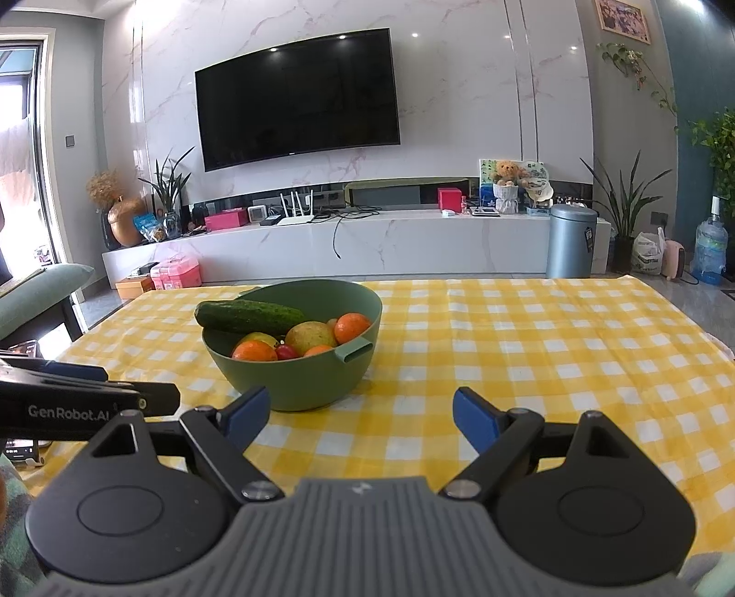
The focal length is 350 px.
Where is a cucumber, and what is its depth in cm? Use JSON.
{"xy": [243, 316], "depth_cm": 36.5}
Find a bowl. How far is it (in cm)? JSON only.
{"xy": [299, 384], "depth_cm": 29.6}
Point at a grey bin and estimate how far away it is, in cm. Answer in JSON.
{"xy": [573, 231], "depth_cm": 134.9}
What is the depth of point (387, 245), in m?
1.769
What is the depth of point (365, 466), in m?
0.267
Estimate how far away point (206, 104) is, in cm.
168.5
